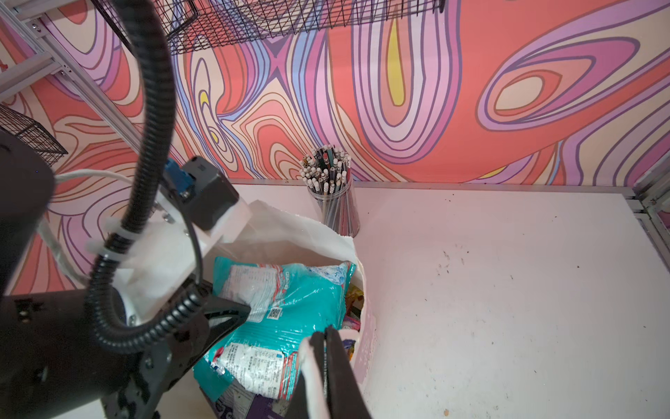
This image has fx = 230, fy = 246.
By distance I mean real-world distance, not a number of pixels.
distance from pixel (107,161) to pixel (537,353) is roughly 1.014 metres
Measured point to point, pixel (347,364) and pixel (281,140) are 0.575 metres apart.
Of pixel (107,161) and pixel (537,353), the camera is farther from pixel (107,161).
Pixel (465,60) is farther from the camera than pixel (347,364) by 0.305 metres.
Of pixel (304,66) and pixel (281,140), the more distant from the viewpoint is pixel (281,140).
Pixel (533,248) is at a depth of 0.414 metres.
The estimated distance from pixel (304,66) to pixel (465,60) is 0.277 metres.
